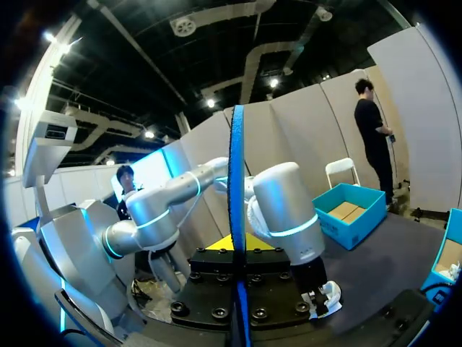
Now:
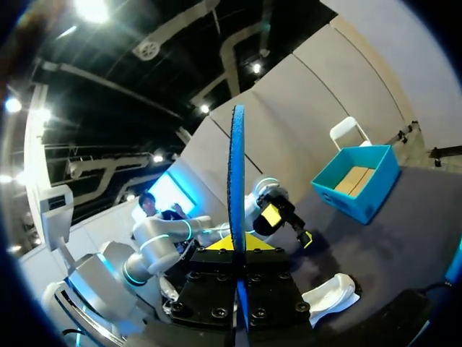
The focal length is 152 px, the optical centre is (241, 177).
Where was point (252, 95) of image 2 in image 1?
[268, 108]
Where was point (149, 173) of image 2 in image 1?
[136, 145]
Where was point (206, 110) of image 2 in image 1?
[212, 105]
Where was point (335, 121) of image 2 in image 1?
[334, 158]
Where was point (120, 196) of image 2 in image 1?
[101, 158]
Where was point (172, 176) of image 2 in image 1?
[165, 157]
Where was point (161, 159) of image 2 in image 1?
[152, 136]
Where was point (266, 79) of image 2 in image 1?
[286, 98]
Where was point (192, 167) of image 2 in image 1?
[187, 155]
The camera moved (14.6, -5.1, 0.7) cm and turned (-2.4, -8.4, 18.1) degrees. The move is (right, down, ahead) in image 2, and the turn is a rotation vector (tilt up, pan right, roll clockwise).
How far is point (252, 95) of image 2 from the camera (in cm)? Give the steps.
In image 1: (268, 108)
Lens distortion: too large to triangulate
Depth by eye ~ 181.0 cm
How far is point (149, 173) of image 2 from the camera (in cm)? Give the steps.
In image 1: (136, 145)
Lens distortion: too large to triangulate
Depth by eye ~ 494.9 cm
